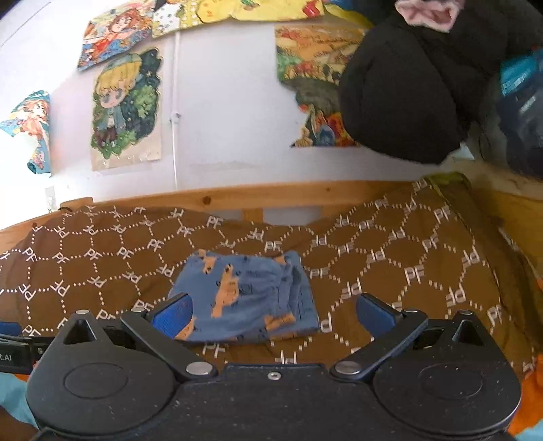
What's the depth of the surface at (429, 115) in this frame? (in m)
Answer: 0.311 metres
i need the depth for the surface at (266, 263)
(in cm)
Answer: 38.0 centimetres
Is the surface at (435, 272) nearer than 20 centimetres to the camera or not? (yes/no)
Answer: no
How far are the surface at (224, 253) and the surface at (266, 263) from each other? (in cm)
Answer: 15.2 centimetres
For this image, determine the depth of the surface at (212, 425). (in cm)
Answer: 3.7 centimetres
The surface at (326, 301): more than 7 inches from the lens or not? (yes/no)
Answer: yes
